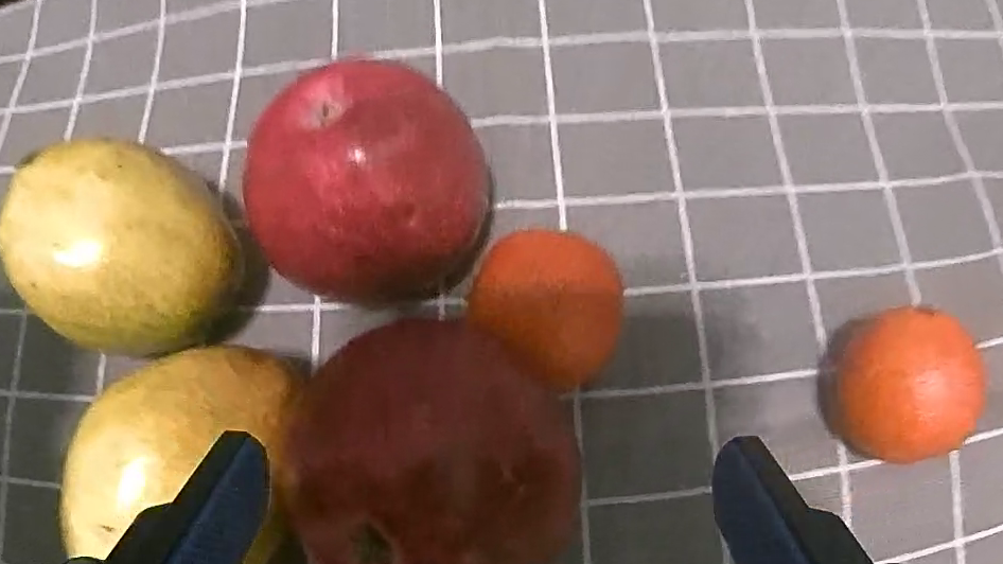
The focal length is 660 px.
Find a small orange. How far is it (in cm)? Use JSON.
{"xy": [549, 303], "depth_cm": 16.2}
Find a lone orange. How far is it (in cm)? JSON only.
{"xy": [905, 383], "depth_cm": 14.4}
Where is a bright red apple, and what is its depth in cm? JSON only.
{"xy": [365, 181], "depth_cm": 15.5}
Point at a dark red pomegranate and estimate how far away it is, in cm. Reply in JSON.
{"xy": [434, 468], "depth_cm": 12.4}
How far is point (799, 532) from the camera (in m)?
0.079
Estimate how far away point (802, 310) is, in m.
0.194
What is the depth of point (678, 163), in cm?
21.7
